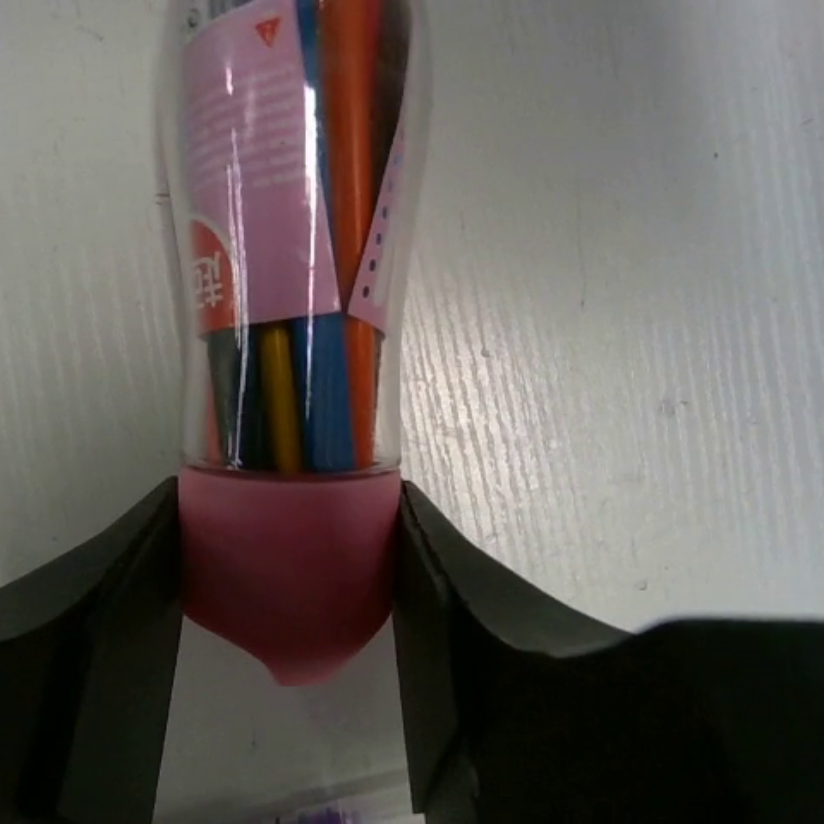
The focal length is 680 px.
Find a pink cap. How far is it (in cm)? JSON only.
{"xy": [289, 557], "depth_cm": 11.3}
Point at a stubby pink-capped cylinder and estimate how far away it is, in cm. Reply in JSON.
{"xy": [296, 112], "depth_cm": 10.6}
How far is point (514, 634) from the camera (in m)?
0.068
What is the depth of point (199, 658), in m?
0.153
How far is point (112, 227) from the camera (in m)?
0.149
